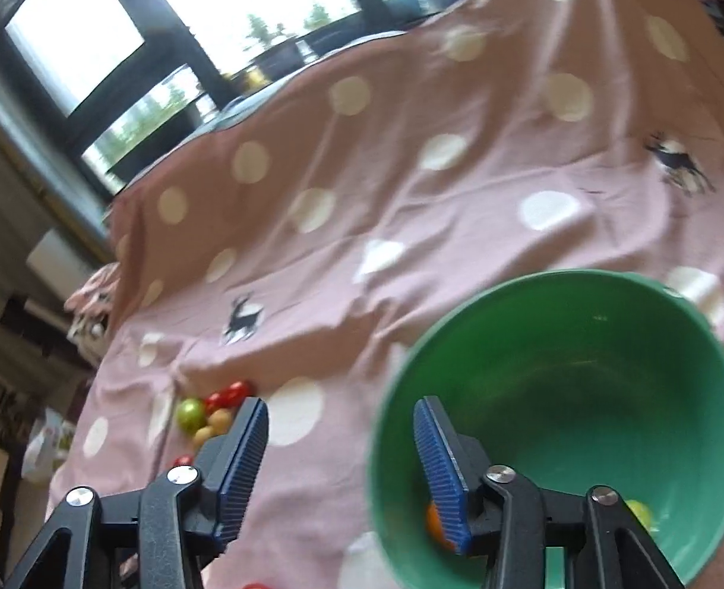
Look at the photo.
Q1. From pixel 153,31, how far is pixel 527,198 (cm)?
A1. 119.7cm

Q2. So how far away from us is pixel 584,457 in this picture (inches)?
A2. 7.3in

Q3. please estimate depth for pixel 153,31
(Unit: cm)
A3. 80.2cm

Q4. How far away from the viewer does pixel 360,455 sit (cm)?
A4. 25.5cm

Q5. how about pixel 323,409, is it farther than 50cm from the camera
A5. No

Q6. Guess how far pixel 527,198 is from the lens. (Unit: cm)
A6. 37.0cm

